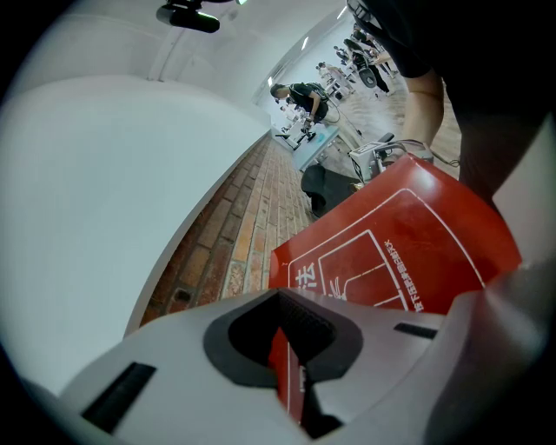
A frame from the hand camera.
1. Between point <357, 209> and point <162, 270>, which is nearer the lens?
Point <357, 209>.
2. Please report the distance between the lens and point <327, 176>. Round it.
100 centimeters.
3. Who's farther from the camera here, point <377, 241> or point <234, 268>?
Point <234, 268>.
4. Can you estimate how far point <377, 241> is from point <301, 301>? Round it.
7 centimeters.
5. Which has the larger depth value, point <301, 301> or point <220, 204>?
Point <220, 204>.
